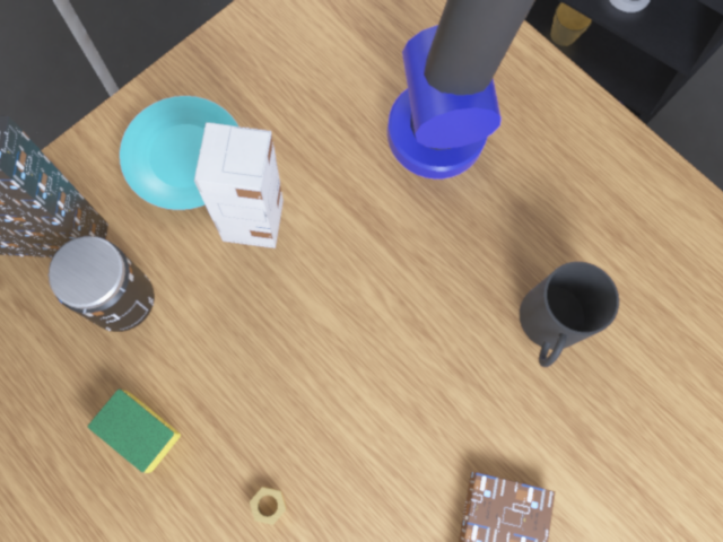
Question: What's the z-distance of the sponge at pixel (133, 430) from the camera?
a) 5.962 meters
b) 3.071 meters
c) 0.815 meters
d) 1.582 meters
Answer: c)

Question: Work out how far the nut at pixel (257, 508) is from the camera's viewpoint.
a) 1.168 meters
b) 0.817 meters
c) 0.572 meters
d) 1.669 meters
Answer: b)

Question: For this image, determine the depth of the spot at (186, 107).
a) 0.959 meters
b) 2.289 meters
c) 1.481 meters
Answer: a)

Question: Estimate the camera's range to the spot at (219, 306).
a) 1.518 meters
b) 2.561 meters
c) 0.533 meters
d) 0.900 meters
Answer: d)

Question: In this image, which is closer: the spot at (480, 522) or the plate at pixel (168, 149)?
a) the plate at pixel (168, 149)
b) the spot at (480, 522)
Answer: b)

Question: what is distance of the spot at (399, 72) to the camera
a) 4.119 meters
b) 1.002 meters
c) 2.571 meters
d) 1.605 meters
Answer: b)

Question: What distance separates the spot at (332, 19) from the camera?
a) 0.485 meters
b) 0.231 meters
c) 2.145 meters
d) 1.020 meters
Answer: d)

